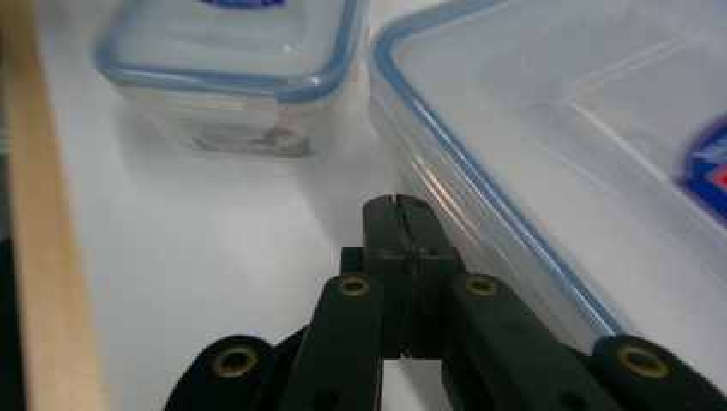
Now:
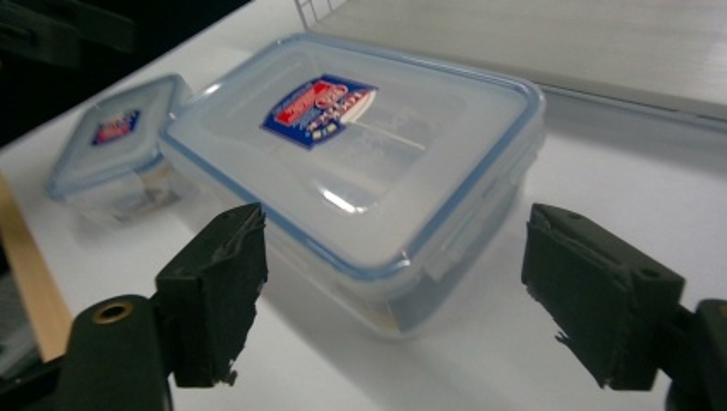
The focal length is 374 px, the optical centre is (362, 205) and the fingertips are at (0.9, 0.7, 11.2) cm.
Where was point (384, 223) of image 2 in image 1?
out of view
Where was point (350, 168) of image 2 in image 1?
out of view
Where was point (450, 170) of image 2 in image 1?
out of view
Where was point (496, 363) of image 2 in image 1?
out of view
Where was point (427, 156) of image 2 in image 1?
out of view
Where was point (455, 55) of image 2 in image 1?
out of view
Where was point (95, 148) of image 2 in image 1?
[207, 9]
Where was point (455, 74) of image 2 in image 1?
out of view
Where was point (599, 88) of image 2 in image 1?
out of view
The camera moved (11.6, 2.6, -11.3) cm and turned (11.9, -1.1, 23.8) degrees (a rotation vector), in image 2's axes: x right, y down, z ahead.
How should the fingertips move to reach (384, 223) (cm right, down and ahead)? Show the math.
In image 1: out of view, so can't triangulate
Depth by eye: about 13.5 cm
Right of the camera = (x - centre x) * depth / focal length = (384 - 362) * 13.5 / 374 = 0.8 cm
Down from the camera = (y - centre y) * depth / focal length = (223 - 205) * 13.5 / 374 = 0.6 cm
From the fingertips = (right, down, depth) - fingertips = (0.8, 0.6, 13.5) - (0.9, 0.7, 11.2) = (-0.1, -0.1, 2.3) cm
Between the fingers? no
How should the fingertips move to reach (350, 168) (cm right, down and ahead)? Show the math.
In image 1: out of view, so can't triangulate
Depth by eye: about 15.6 cm
Right of the camera = (x - centre x) * depth / focal length = (350 - 362) * 15.6 / 374 = -0.5 cm
Down from the camera = (y - centre y) * depth / focal length = (168 - 205) * 15.6 / 374 = -1.5 cm
From the fingertips = (right, down, depth) - fingertips = (-0.5, -1.5, 15.6) - (0.9, 0.7, 11.2) = (-1.4, -2.2, 4.4) cm
Between the fingers? no
